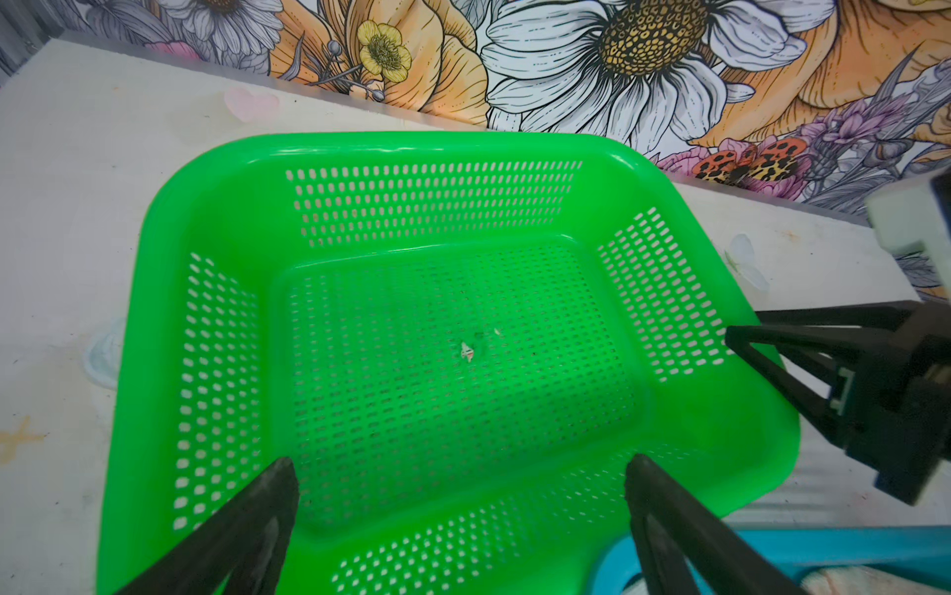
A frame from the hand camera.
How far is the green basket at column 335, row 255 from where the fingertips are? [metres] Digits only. 0.239
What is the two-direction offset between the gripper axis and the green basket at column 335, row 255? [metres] left: 0.109, then down: 0.020
